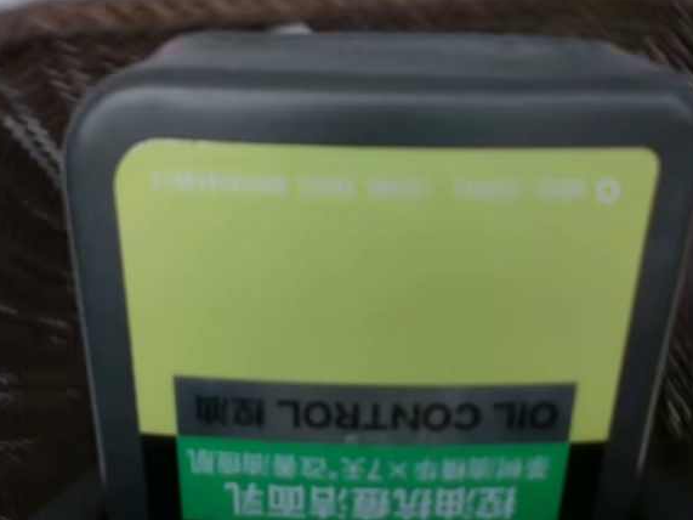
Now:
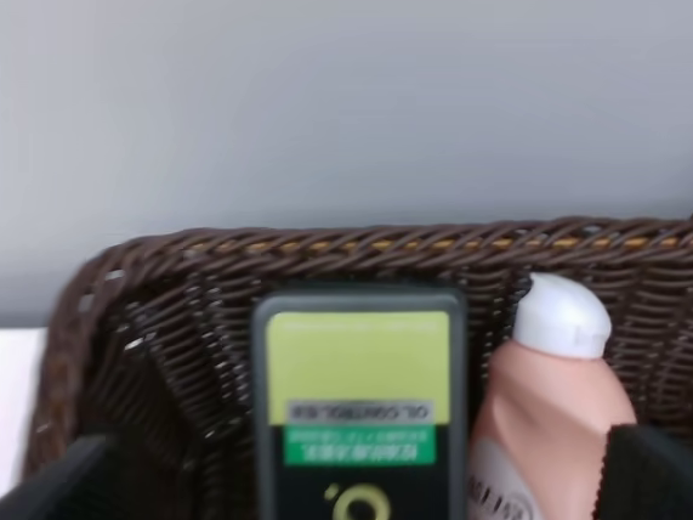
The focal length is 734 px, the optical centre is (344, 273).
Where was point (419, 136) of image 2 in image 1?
out of view
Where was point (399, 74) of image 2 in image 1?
out of view
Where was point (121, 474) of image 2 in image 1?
on the gripper
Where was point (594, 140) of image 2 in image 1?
out of view
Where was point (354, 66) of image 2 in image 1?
out of view
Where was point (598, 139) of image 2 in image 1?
out of view
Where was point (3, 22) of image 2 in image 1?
out of view
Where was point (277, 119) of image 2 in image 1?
out of view
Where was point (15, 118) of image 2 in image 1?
out of view
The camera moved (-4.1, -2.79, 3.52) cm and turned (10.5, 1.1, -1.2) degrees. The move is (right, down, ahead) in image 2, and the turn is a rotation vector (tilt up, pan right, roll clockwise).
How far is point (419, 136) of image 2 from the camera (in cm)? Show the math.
Same point in image 1: out of view, so can't triangulate
Estimated depth ≈ 26.1 cm
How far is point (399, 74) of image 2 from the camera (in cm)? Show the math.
Same point in image 1: out of view, so can't triangulate
Estimated depth ≈ 23.9 cm
